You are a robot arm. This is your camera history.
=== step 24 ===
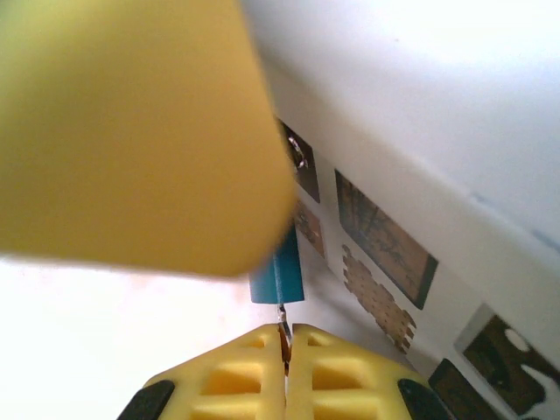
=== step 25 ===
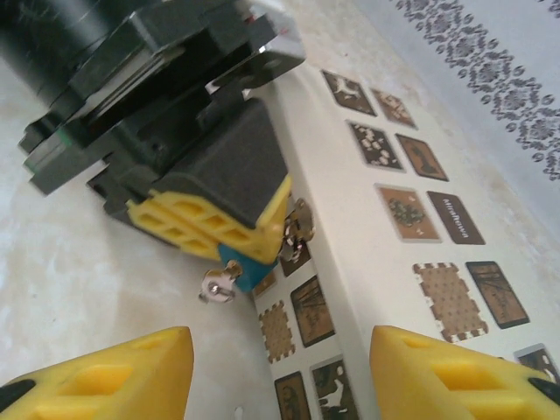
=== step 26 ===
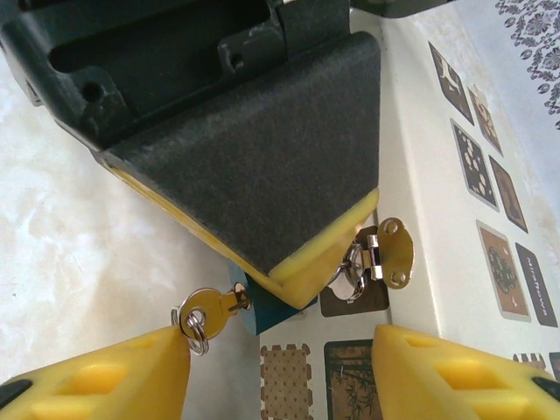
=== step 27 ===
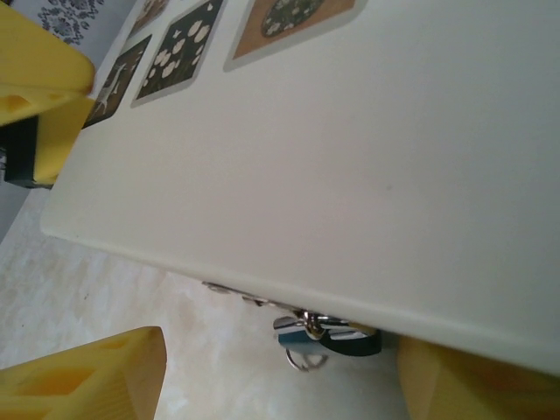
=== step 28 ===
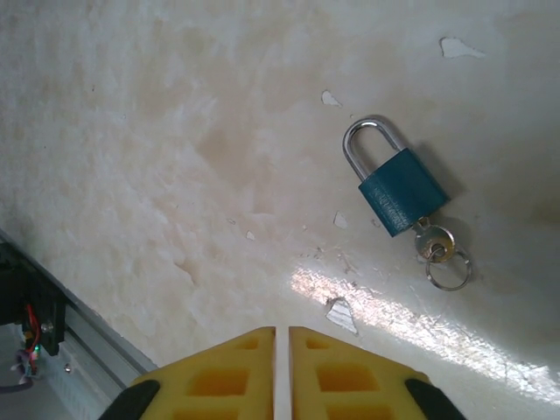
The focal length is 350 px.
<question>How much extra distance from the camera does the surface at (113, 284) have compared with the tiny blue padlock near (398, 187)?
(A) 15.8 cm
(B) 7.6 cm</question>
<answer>A</answer>
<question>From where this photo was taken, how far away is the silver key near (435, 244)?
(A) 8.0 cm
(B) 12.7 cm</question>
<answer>B</answer>
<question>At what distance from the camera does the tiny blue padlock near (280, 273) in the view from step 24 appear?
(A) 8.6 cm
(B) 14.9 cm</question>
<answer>A</answer>
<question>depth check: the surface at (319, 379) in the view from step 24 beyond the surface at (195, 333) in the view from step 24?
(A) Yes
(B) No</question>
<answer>B</answer>
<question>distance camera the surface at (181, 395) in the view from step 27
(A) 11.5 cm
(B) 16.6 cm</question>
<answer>B</answer>
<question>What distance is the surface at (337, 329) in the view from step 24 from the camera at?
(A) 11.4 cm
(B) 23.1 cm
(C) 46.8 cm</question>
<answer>A</answer>
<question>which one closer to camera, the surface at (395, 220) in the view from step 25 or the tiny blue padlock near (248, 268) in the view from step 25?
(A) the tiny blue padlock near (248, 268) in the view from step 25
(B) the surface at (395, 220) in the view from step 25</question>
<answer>A</answer>
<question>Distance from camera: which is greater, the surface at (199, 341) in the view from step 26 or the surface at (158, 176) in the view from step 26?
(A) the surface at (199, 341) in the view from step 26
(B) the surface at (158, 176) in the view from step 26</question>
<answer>A</answer>
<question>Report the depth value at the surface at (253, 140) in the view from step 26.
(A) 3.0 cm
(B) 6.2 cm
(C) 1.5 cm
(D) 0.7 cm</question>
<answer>B</answer>
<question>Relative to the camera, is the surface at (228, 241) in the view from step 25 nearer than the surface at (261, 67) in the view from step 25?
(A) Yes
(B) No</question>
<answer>A</answer>
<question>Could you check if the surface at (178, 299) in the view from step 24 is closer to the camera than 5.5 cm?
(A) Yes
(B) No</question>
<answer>B</answer>
